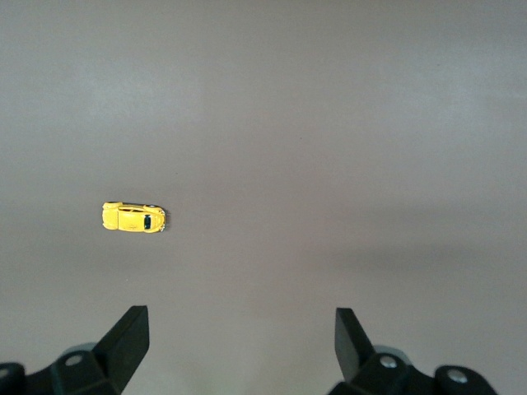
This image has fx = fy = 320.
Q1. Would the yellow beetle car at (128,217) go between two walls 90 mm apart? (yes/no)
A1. Yes.

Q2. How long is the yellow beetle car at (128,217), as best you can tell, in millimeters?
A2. 104 mm.

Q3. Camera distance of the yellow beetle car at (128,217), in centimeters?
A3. 52.5 cm.

